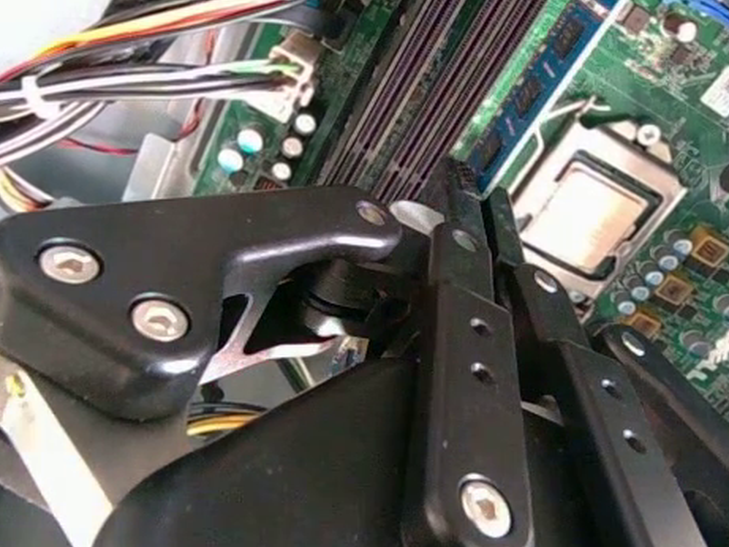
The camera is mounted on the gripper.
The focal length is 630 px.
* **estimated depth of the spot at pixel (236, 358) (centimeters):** 10.5
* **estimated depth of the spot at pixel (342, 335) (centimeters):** 11.7
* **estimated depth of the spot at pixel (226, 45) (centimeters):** 19.7
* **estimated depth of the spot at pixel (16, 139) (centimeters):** 15.3
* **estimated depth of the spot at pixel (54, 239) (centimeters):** 7.9
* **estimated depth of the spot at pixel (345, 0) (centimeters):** 17.2
